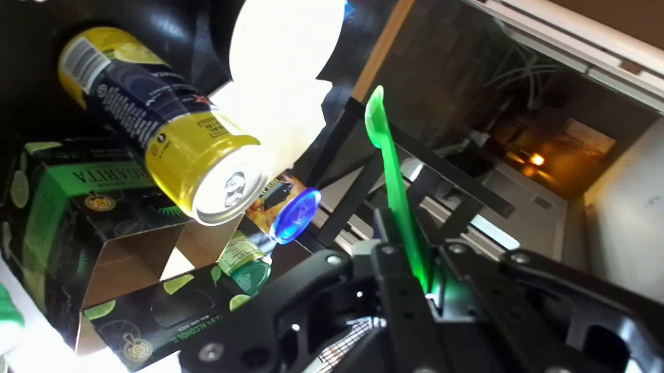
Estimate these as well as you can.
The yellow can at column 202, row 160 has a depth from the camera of 0.19 m.
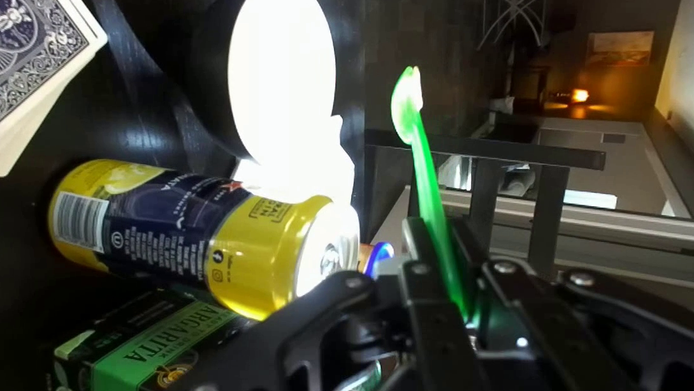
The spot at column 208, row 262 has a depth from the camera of 0.19 m.
